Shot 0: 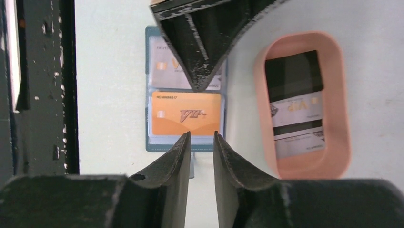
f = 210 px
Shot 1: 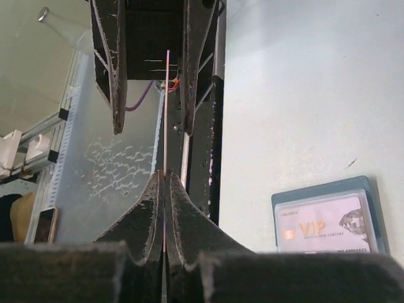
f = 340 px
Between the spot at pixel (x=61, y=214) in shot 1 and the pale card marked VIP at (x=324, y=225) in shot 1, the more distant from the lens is the spot at pixel (x=61, y=214) in shot 1.
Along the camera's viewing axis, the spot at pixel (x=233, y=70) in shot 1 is 0.53 m out.
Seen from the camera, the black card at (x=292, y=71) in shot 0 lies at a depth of 0.27 m.
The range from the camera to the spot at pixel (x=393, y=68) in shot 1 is 0.37 m.
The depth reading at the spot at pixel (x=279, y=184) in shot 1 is 0.41 m.
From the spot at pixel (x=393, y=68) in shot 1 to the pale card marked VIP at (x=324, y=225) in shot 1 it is 0.18 m.
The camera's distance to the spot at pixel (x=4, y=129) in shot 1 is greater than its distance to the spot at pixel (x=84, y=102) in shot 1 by 1.10 m.
